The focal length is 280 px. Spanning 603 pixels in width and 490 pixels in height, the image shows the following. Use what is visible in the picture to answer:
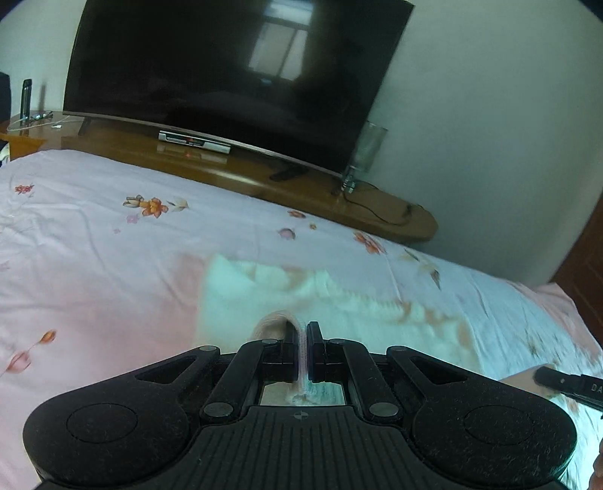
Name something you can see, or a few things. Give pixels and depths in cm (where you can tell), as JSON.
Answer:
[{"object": "set-top box", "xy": [194, 142], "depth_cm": 87.1}, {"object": "large curved TV", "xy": [234, 75], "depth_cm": 74.3}, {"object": "small pale cream garment", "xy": [264, 298], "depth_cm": 31.5}, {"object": "wooden stand", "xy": [339, 196], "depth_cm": 94.3}, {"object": "glass lamp", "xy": [368, 151]}, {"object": "pink floral bedsheet", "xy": [94, 245], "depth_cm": 27.5}]

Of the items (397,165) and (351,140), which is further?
(397,165)

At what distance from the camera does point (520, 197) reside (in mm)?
1187

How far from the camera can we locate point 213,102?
0.793 metres

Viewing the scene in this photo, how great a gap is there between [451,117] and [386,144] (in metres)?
0.347

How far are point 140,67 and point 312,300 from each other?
3.248ft

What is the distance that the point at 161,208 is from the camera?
1.263ft

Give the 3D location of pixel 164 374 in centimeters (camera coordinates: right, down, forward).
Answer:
(-4.4, 3.6, 7.7)

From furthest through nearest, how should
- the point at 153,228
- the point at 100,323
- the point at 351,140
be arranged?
the point at 351,140 > the point at 153,228 > the point at 100,323

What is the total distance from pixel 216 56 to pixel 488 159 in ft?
4.144

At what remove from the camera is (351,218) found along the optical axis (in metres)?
0.838

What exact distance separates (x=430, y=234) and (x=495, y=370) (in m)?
0.733

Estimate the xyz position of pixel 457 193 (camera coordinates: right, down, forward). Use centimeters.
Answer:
(76.0, -33.0, 120.5)

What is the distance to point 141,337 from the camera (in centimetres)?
21.8

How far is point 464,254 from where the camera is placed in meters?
1.389

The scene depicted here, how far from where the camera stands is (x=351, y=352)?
9.7 centimetres

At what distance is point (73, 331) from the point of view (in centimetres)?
18.6

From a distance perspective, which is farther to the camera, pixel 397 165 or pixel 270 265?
pixel 397 165
